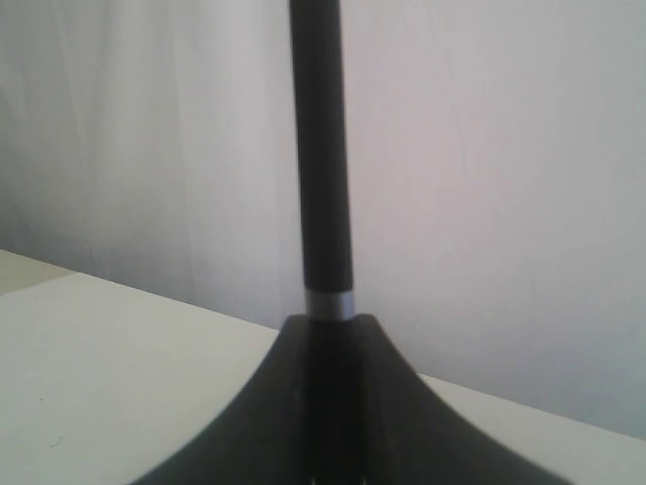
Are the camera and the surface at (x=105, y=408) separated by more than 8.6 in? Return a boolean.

true

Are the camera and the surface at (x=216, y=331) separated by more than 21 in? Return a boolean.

true

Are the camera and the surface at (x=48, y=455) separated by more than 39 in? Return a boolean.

false

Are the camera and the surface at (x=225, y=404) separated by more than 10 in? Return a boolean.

true

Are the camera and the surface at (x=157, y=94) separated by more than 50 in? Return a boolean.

false

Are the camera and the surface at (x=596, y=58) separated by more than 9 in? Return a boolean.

true

